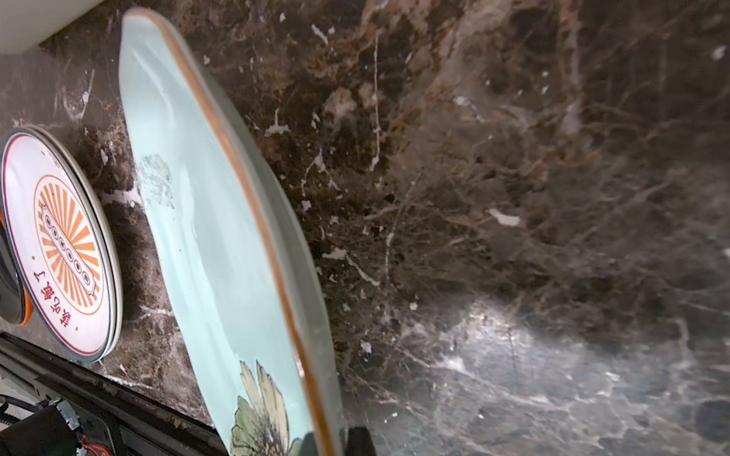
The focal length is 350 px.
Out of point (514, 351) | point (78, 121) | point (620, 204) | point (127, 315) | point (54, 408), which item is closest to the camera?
point (620, 204)

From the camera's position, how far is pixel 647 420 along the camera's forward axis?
0.382 ft

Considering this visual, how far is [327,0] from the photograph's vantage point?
140 millimetres

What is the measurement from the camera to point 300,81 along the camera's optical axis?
15.2 cm

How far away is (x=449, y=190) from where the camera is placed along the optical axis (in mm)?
132

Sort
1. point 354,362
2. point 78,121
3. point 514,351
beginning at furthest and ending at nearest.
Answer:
point 78,121 > point 354,362 > point 514,351

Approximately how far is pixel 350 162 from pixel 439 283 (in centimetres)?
5.9

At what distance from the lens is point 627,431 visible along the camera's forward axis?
0.120 meters

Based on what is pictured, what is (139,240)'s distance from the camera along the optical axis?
23.9cm

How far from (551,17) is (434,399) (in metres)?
0.136

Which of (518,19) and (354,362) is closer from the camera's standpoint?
(518,19)

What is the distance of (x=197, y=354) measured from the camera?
15.2cm

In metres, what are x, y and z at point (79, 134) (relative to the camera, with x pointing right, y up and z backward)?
(-0.216, 0.066, -0.250)

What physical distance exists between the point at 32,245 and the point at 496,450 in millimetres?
404

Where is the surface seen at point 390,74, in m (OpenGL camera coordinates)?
(0.009, 0.053, -0.134)

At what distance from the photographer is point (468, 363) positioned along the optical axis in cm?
14.1

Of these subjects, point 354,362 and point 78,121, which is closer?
point 354,362

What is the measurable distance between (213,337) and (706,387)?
16.5cm

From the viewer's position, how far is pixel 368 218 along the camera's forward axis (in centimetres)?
15.0

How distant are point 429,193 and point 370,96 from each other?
4.2cm

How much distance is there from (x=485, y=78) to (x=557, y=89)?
0.069 feet

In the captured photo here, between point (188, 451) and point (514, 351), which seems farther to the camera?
point (188, 451)

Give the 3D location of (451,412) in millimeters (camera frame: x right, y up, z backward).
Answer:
(36, -74, -149)
